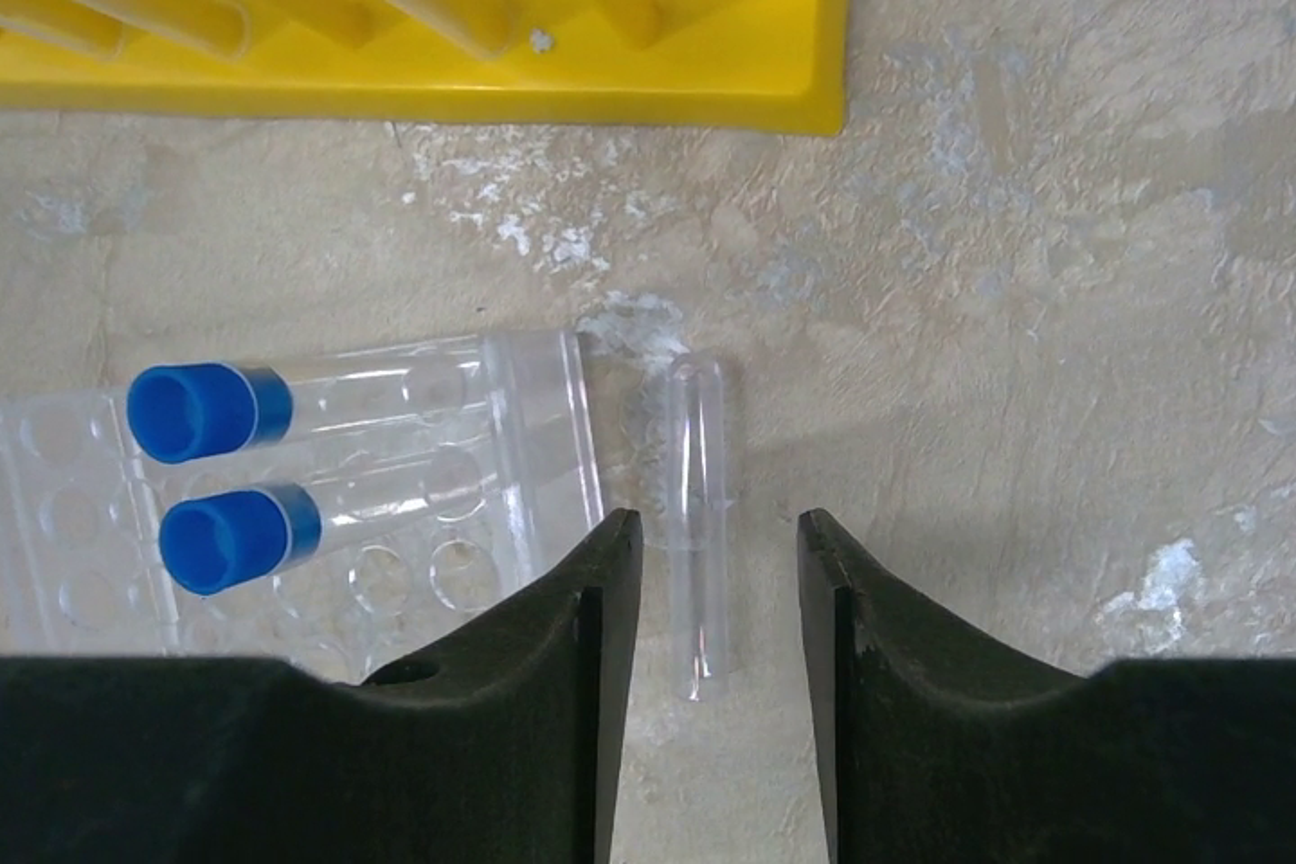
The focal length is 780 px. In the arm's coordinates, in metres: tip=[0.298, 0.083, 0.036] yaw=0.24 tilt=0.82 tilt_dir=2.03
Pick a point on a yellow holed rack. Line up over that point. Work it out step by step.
Yellow holed rack: at (450, 62)
Spot straight below the gripper: (746, 502)
Offset right in the picture ≈ -0.059 m
Offset up in the picture ≈ 0.093 m
Picture right, in the arm's axes = (cos(yaw), sin(yaw)) = (cos(0.24), sin(0.24)) = (0.971, 0.238)
Picture up, in the arm's axes = (-sin(yaw), cos(yaw)) = (-0.238, 0.971)
Move = offset right · picture right + offset up · picture up = -0.059 · (0.971, 0.238) + 0.093 · (-0.238, 0.971) = (-0.079, 0.076) m
Target = tip + move = (0.298, 0.083) + (-0.079, 0.076) = (0.219, 0.159) m
Distance to move = √((-0.079)² + 0.076²) = 0.110 m
Already lined up (within 0.02 m)? 0.110 ≥ 0.02, so no
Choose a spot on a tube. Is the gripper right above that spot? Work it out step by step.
Tube: at (693, 386)
Spot straight below the gripper: (746, 502)
Offset right in the picture ≈ -0.012 m
Offset up in the picture ≈ 0.026 m
Picture right, in the arm's axes = (cos(yaw), sin(yaw)) = (cos(0.24), sin(0.24)) = (0.971, 0.238)
Picture up, in the arm's axes = (-sin(yaw), cos(yaw)) = (-0.238, 0.971)
Move = offset right · picture right + offset up · picture up = -0.012 · (0.971, 0.238) + 0.026 · (-0.238, 0.971) = (-0.018, 0.022) m
Target = tip + move = (0.298, 0.083) + (-0.018, 0.022) = (0.280, 0.105) m
Distance to move = √((-0.018)² + 0.022²) = 0.028 m
Lined up (within 0.02 m)? 0.028 ≥ 0.02, so no
